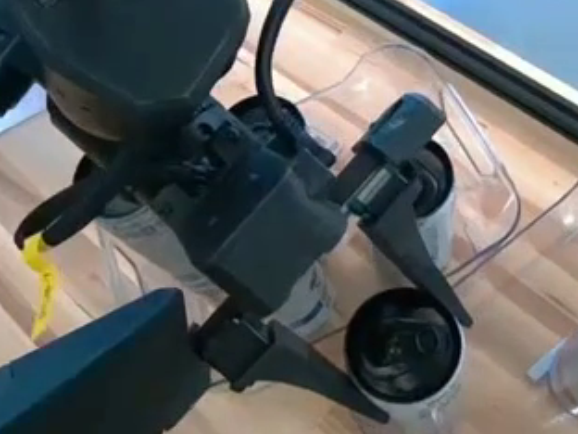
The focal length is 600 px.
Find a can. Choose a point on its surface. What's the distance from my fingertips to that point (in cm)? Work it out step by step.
Where the fingertips would meet: pixel (411, 309), depth: about 10.9 cm
Can: pixel (402, 340), depth: about 27.8 cm
Forward = object depth - fingertip depth = 27.8 - 10.9 = 16.9 cm
Right of the fingertips: about 1.2 cm
Down from the fingertips: about 4.3 cm
Distance = sqrt(forward^2 + right^2 + down^2) = sqrt(16.9^2 + 1.2^2 + 4.3^2) = 17.5 cm
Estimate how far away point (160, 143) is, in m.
0.228
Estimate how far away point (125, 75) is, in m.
0.177
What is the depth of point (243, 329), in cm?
25.1
